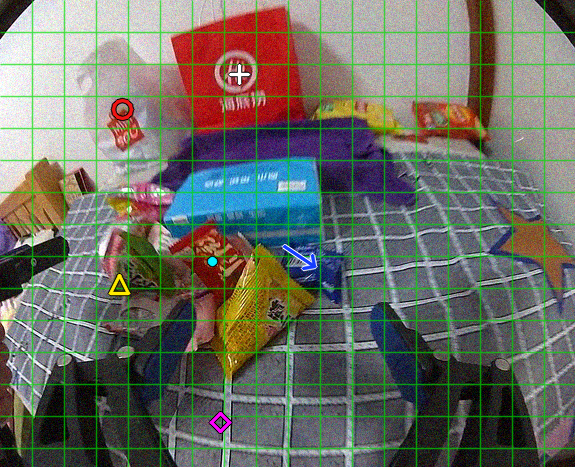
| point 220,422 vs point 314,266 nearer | Point 220,422 |
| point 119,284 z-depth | 17.6 centimeters |
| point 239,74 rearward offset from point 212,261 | 19.4 centimeters |
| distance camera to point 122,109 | 36.6 centimeters |
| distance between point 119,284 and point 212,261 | 9.5 centimeters |
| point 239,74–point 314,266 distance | 38.8 centimeters |
